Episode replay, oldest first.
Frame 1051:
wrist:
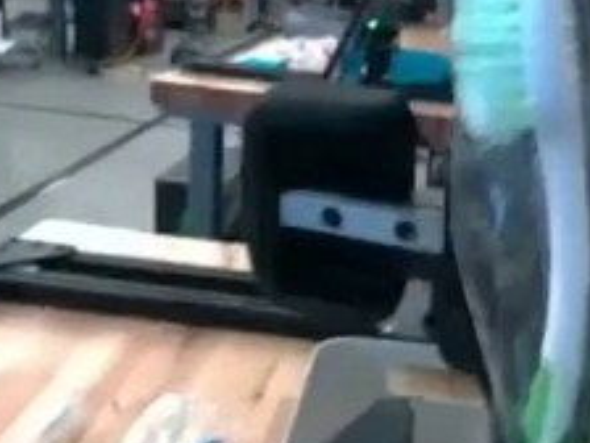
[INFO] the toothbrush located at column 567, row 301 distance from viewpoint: 128 mm
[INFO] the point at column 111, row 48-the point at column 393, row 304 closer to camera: the point at column 393, row 304
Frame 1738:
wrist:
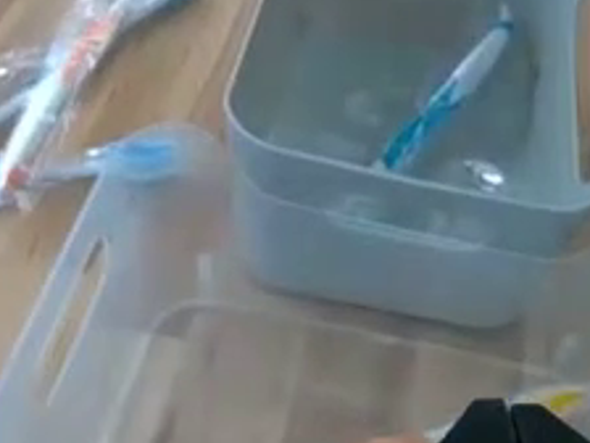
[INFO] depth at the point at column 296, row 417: 326 mm
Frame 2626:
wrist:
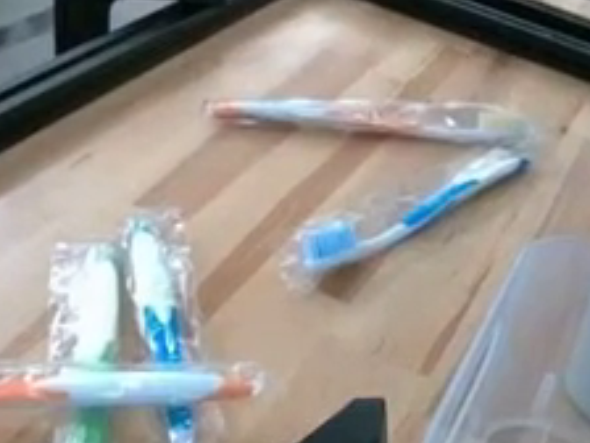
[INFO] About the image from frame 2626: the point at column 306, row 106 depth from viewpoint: 501 mm
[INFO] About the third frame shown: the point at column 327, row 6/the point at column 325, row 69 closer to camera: the point at column 325, row 69
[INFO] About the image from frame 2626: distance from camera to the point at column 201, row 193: 429 mm
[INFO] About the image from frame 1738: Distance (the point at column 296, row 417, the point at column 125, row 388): 65 mm
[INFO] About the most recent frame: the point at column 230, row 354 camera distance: 339 mm
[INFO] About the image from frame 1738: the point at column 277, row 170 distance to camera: 308 mm
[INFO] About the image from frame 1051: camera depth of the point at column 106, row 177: 4273 mm
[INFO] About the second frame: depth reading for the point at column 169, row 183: 399 mm
